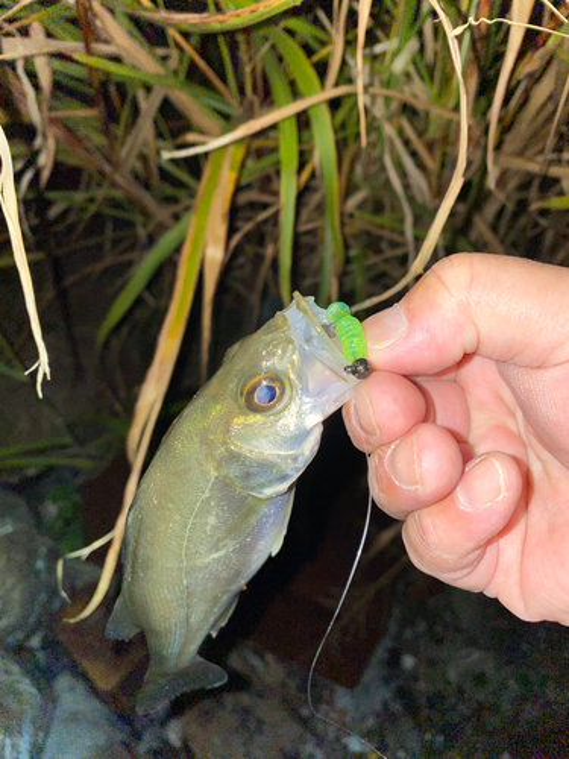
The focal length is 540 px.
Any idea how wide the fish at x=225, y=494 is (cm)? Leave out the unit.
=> 3.7
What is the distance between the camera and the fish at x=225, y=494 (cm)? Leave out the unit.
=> 13.6
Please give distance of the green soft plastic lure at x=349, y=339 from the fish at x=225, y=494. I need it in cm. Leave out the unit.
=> 5.2
